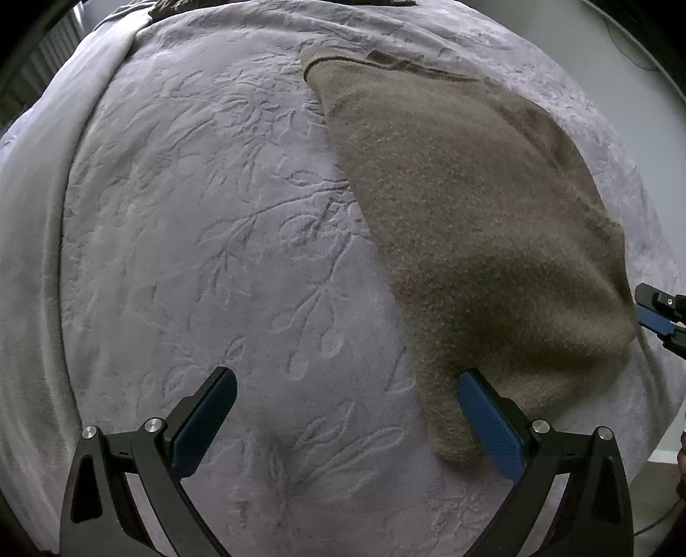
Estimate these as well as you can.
| pixel (135, 325) range from camera | 11.8 cm |
| pixel (512, 252) range from camera | 10.4 cm |
| pixel (273, 281) range from camera | 13.1 cm |
| pixel (290, 112) range from camera | 16.1 cm |
| pixel (266, 456) range from camera | 10.8 cm |
| pixel (434, 77) range from camera | 16.4 cm |
| depth to pixel (538, 262) | 10.4 cm |
